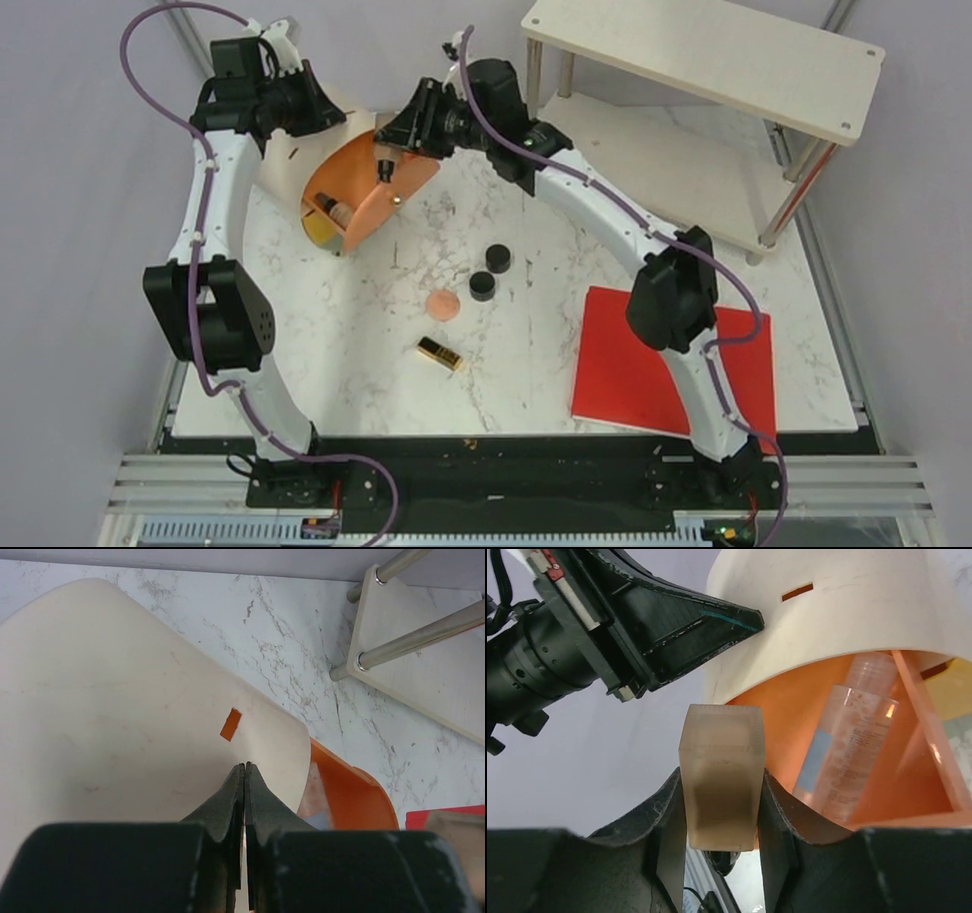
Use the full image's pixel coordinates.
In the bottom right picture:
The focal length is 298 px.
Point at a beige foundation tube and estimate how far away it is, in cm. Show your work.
Pixel: (721, 785)
Endpoints: (681, 777), (762, 780)
Span in pixels = √((762 − 681)² + (780 − 777)²) = 81 px
Physical span ≈ 3.2 cm
Depth = focal length × physical span ÷ span in pixels = 298 × 3.2 ÷ 81 = 11.8 cm
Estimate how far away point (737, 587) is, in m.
0.239
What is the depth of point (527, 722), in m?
0.231
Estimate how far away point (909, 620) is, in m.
0.171
